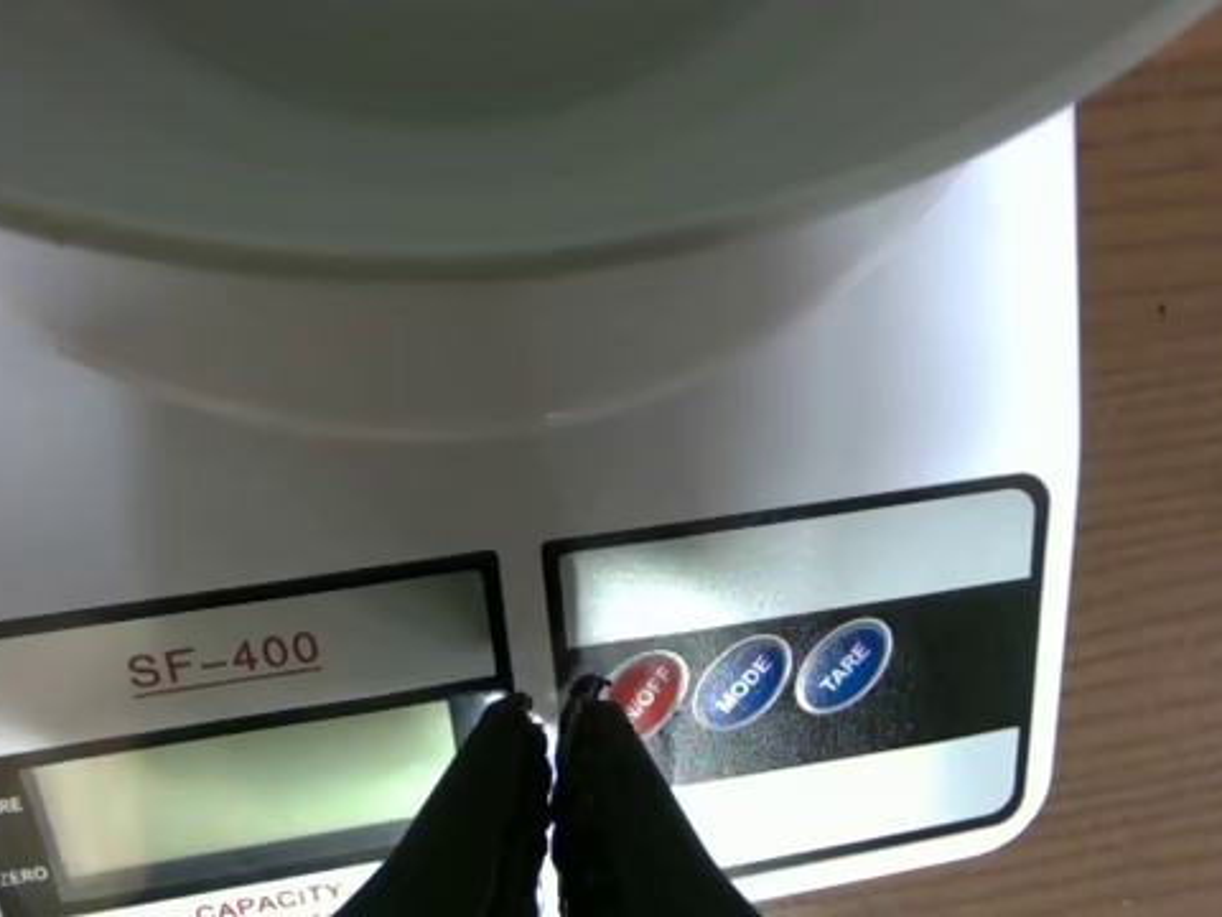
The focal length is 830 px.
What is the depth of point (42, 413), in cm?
9.1
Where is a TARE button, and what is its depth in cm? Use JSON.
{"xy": [843, 666], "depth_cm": 11.3}
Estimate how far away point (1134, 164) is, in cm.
12.8
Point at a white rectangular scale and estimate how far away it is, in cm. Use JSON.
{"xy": [204, 612], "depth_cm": 9.8}
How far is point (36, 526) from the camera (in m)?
0.093
